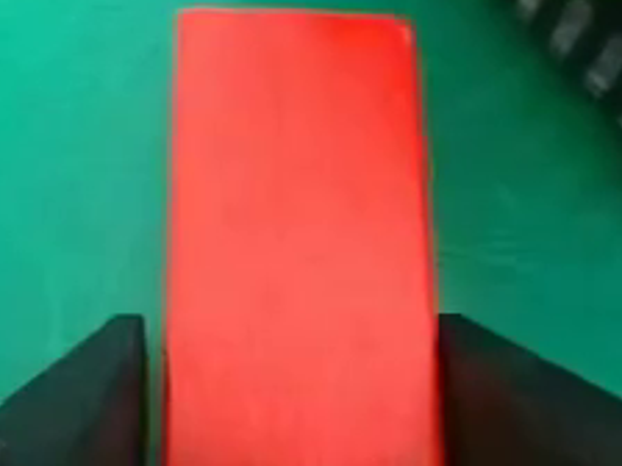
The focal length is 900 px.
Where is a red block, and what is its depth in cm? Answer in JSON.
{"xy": [301, 381], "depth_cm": 9.8}
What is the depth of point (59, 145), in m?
0.120
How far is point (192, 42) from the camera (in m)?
0.112
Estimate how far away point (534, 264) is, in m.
0.117
